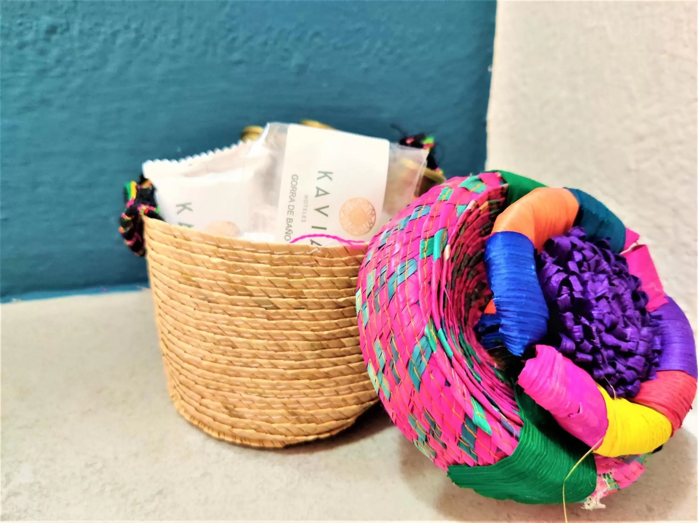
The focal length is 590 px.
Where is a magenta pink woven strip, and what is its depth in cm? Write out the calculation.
Pixel: (438, 326)
Opposite edges: (428, 194), (447, 466)
Size in the image = sqrt((447 - 428)^2 + (466 - 194)^2) = 273 px
True size ≈ 10.9 cm
Depth = focal length * true size / size in the image = 590 * 10.9 / 273 = 23.6 cm
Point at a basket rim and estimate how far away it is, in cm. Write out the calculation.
Pixel: (254, 245)
Opposite edges: (145, 224), (365, 252)
Size in the image = sqrt((365 - 145)^2 + (252 - 224)^2) = 222 px
True size ≈ 9.9 cm
Depth = focal length * true size / size in the image = 590 * 9.9 / 222 = 26.3 cm
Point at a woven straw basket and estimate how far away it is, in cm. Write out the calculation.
Pixel: (257, 335)
Opposite edges: (146, 229), (350, 423)
Size in the image = sqrt((350 - 146)^2 + (423 - 229)^2) = 282 px
True size ≈ 13.5 cm
Depth = focal length * true size / size in the image = 590 * 13.5 / 282 = 28.2 cm
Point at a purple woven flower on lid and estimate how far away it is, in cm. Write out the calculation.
Pixel: (598, 312)
Opposite edges: (558, 236), (639, 389)
Size in the image = sqrt((639 - 558)^2 + (389 - 236)^2) = 173 px
True size ≈ 7.1 cm
Depth = focal length * true size / size in the image = 590 * 7.1 / 173 = 24.2 cm
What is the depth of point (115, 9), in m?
0.362
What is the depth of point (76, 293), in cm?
43.5
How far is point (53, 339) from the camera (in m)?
0.388
